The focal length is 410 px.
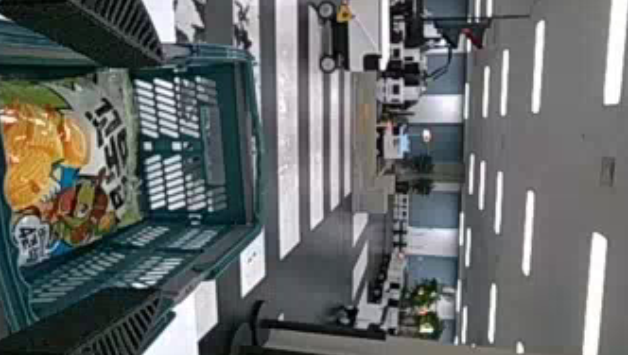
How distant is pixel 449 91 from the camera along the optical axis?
11243 millimetres

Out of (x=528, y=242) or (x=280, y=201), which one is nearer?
(x=280, y=201)

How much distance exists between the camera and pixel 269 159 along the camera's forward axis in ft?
9.937

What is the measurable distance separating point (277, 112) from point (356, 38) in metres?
1.561

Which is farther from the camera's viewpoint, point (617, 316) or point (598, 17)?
point (598, 17)

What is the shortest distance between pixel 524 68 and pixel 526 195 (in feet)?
6.618

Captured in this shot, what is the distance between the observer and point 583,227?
13.241 ft

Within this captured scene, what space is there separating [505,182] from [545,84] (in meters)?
2.643

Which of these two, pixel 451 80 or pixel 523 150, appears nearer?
pixel 523 150

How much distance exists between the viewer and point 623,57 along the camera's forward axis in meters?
3.358

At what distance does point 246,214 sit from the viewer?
1.521ft

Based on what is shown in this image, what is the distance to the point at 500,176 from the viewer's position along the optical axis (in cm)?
823.7

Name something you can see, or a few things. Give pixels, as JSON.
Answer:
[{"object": "basket", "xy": [256, 142]}]

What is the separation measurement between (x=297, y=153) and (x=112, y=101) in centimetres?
330.0

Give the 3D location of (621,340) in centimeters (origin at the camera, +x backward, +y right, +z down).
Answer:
(-321.7, 243.4, 129.8)

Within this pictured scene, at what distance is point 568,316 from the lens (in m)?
4.313

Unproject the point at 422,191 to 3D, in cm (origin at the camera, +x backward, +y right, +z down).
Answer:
(-1203.0, 318.3, 41.4)

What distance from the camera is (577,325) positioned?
4081 millimetres
